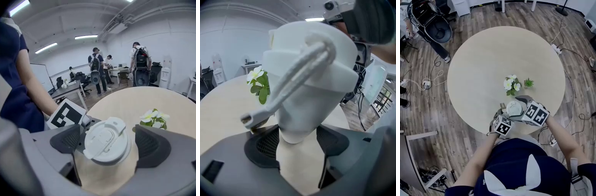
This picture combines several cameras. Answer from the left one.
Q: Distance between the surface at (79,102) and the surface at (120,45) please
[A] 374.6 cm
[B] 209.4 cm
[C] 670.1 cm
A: A
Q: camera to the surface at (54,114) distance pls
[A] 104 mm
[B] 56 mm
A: A
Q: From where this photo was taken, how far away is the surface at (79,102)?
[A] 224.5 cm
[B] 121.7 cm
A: A
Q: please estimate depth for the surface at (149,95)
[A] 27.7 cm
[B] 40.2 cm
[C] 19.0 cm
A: B
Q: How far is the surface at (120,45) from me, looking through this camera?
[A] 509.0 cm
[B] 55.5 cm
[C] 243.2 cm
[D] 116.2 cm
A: C
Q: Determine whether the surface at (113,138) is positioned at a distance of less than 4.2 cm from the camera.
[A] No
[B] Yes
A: A
